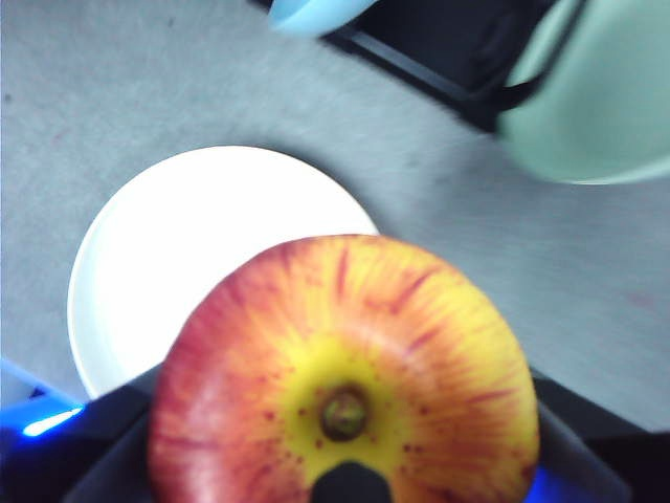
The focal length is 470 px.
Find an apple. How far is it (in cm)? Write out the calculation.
Location: (340, 350)
Opposite edges: (162, 368), (528, 368)
Span in the image = 528 - 162 = 366 px
True span ~ 7.0 cm
Distance from the camera = focal length * true span / span in the image = 470 * 7.0 / 366 = 9.0 cm
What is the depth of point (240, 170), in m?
0.308
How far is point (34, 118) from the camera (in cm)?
32.0
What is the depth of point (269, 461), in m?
0.080
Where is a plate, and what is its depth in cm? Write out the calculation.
Location: (205, 209)
Opposite edges: (67, 317), (315, 169)
Span in the image = sqrt((315 - 67)**2 + (317 - 169)**2) = 289 px
True span ~ 18.0 cm
Distance from the camera = focal length * true span / span in the image = 470 * 18.0 / 289 = 29.3 cm
